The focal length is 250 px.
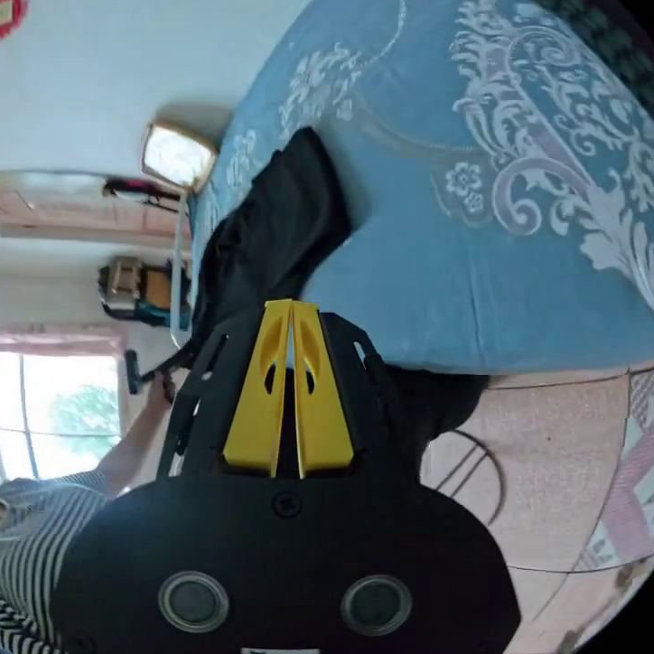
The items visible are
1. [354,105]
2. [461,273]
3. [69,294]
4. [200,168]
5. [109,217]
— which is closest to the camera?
[461,273]

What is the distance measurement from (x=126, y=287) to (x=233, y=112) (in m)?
2.22

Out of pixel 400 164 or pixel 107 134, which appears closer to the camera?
pixel 400 164

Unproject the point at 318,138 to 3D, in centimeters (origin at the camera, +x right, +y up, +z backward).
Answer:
(-0.6, 43.9, -49.8)

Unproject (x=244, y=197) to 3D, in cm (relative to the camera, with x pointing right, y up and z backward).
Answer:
(-29.7, 48.2, -83.1)

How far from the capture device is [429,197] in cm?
32.3

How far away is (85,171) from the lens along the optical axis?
3.120 ft

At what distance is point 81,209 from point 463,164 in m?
2.53

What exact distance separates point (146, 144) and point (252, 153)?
0.76 meters

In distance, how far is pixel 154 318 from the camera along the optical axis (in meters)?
2.44

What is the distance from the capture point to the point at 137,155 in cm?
102.0

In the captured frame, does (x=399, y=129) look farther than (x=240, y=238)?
No

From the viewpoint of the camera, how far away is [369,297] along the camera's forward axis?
414mm

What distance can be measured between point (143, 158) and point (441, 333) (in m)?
1.66

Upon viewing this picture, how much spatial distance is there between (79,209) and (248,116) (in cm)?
177.7

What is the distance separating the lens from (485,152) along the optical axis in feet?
0.83

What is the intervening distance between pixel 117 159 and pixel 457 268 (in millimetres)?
1839

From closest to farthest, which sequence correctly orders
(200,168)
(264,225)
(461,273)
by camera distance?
1. (461,273)
2. (264,225)
3. (200,168)

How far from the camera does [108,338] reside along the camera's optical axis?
2713 mm

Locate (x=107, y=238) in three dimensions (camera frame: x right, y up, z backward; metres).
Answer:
(-2.167, 0.867, -1.821)

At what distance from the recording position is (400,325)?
37.4cm

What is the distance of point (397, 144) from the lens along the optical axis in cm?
35.2

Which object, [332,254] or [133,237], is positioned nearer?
[332,254]
